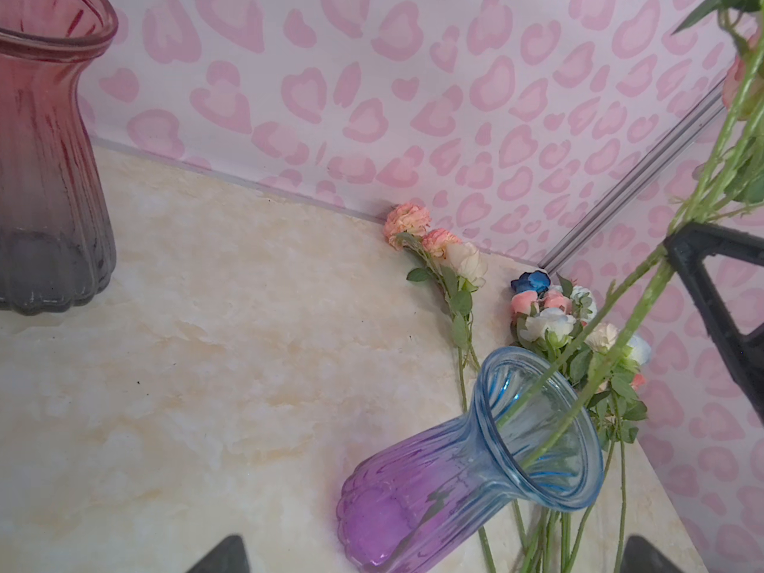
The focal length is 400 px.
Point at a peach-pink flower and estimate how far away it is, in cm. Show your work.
Position in the image: (407, 219)
Edges: (385, 235), (427, 210)
Apparent size = sqrt((427 - 385)**2 + (235 - 210)**2) = 49 px
True size ~ 7.6 cm
Depth = focal length * true size / apparent size = 400 * 7.6 / 49 = 62.0 cm
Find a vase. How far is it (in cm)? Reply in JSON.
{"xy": [23, 248], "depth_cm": 28.1}
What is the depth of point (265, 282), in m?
0.46
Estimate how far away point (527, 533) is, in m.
0.48
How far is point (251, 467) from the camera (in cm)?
34.6
